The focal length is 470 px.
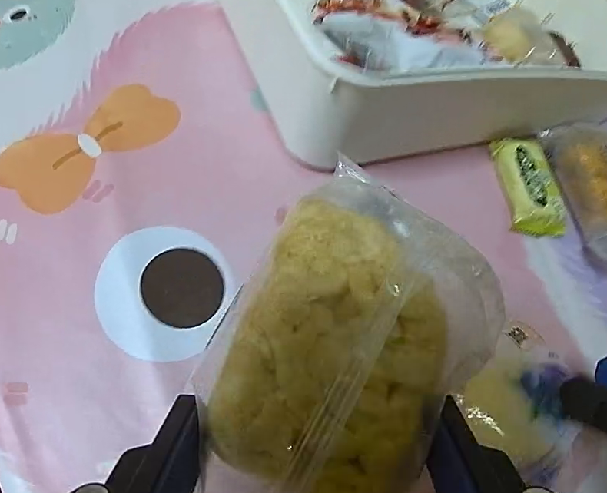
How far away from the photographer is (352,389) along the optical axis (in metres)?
0.097

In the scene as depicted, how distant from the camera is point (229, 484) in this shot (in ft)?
0.325

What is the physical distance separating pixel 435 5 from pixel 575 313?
256 mm

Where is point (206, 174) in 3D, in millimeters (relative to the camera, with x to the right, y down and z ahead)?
(-52, -39, 250)

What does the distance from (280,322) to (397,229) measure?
40mm

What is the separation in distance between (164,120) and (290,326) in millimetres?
195

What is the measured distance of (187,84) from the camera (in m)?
0.273

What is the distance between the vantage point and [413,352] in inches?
3.99

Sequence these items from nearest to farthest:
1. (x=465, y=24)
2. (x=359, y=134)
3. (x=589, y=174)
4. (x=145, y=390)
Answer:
(x=145, y=390)
(x=359, y=134)
(x=589, y=174)
(x=465, y=24)

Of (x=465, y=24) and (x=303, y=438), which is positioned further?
(x=465, y=24)

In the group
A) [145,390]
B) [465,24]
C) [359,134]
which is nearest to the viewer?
[145,390]

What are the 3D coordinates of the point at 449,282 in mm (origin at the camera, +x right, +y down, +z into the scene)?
(35, 8, 109)

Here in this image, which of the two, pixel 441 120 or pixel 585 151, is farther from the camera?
pixel 585 151

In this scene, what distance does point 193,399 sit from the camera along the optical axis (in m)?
0.108

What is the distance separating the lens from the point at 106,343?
0.664ft

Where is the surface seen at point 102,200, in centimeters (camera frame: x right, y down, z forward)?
(-10.4, -2.5, 23.0)

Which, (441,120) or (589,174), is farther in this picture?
(589,174)

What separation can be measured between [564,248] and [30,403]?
0.329 m

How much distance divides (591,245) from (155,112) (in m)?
0.288

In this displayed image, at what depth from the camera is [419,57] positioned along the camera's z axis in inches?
9.43

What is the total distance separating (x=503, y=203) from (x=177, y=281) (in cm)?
20.8

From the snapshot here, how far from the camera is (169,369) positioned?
0.204 m

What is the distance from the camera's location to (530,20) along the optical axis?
0.284m
